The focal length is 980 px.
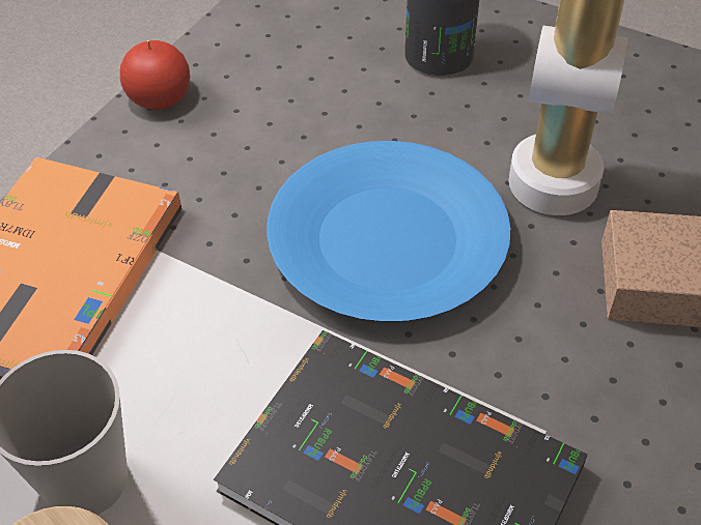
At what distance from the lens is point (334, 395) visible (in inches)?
29.98

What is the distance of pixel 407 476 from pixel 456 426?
58 mm

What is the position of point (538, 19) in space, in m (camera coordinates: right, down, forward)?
(0.212, -0.275, 1.101)

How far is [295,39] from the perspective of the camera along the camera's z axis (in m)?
1.08

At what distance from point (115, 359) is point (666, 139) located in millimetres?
571

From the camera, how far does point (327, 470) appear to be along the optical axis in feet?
2.36

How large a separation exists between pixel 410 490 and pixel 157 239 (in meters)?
0.33

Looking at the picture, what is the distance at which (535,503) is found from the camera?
27.64 inches

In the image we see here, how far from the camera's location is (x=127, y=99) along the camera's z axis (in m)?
1.02

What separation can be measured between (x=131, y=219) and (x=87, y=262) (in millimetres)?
60

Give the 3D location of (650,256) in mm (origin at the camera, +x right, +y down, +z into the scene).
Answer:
(250, -5, 819)

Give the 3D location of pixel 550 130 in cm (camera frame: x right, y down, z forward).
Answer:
(17.4, -11.5, 85.5)

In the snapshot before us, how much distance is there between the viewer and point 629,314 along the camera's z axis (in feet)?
2.69

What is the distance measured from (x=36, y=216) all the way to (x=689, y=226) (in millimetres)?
576

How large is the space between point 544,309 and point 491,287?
50 mm

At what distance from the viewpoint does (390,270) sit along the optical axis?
861 mm

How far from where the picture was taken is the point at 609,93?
2.615 ft

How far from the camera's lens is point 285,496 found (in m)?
0.71
